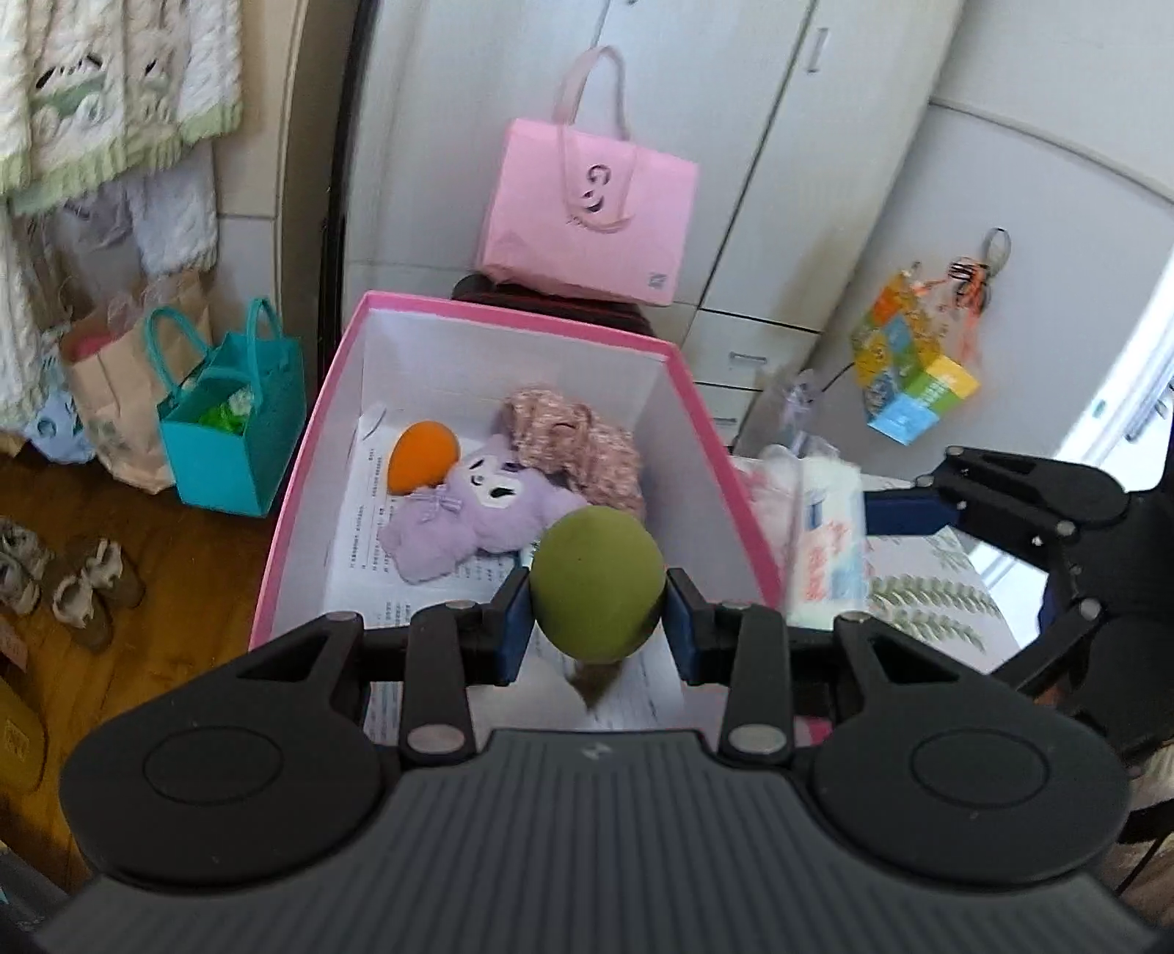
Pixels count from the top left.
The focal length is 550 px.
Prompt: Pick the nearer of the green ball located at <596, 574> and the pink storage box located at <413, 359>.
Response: the green ball

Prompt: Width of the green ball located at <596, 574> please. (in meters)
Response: 0.034 m

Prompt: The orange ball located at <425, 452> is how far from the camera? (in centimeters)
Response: 32.6 cm

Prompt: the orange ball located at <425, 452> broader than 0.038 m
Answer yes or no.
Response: yes

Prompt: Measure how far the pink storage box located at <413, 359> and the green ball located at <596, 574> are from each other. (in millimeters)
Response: 256 mm

